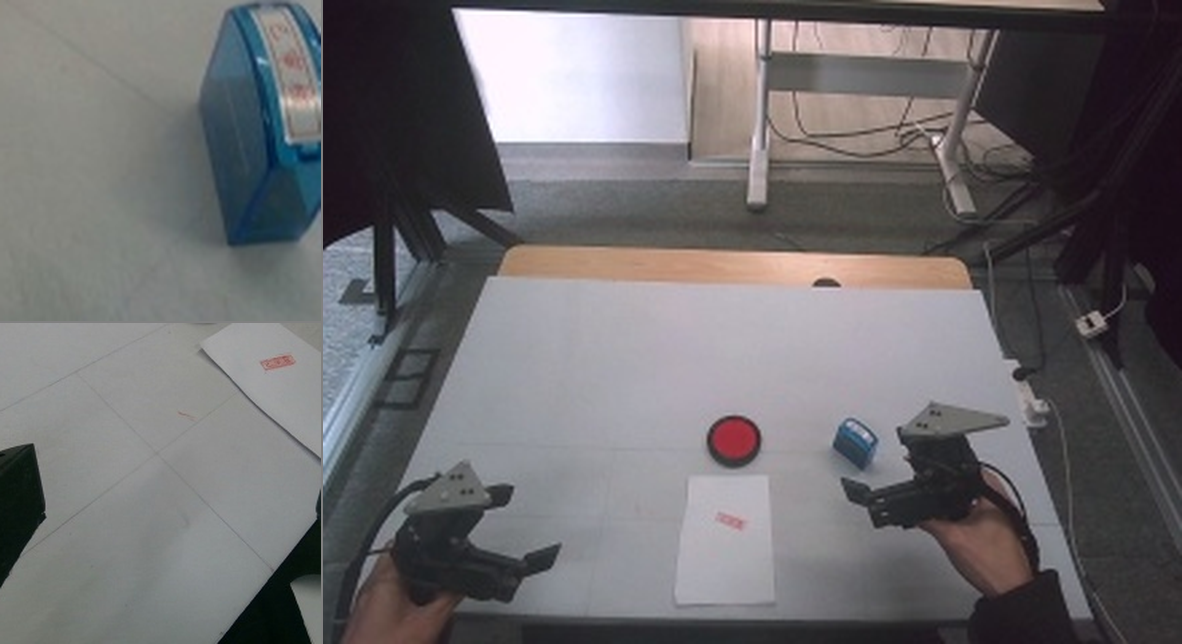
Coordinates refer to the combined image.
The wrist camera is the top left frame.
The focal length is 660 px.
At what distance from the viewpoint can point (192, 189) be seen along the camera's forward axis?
8.26 inches

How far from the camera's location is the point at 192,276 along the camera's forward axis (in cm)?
19.8

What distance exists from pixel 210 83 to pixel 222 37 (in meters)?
0.022

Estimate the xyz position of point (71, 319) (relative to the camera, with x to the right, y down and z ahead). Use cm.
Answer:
(-2.6, 4.4, 19.0)

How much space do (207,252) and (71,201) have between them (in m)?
0.043

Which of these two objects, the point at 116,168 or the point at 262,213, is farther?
the point at 116,168

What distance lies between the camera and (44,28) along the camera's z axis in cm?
23.2

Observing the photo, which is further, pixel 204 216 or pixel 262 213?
pixel 204 216

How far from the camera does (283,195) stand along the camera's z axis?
6.79 inches

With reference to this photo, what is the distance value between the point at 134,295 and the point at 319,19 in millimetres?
118

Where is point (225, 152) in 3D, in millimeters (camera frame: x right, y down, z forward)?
(18, -3, 196)

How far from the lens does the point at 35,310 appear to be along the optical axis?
0.190 meters

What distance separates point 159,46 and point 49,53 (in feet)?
0.126

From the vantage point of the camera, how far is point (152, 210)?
8.11 inches

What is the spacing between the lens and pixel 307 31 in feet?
0.550

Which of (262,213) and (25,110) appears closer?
(262,213)

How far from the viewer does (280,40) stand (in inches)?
6.52

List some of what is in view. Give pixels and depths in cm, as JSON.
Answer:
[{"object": "blue stamp", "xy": [276, 119], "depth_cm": 15.9}]
